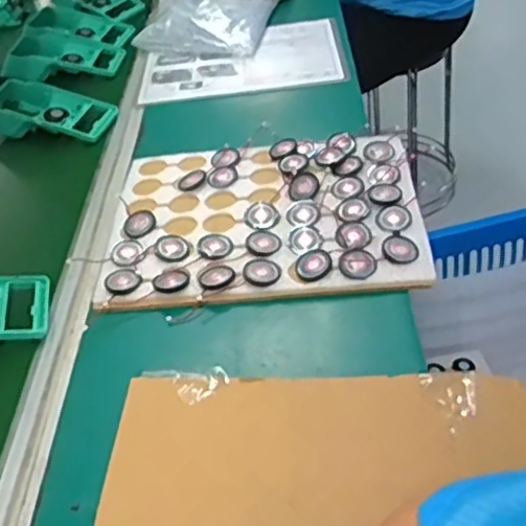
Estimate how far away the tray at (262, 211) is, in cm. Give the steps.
Opposite edges: (96, 283), (432, 255)
Real size ≈ 35.5 cm
Apparent size = √((432 - 96)² + (283 - 255)²) = 337 px
Focal length ≈ 650 px
Distance from the camera = focal length · real size / apparent size = 650 · 35.5 / 337 = 68.5 cm
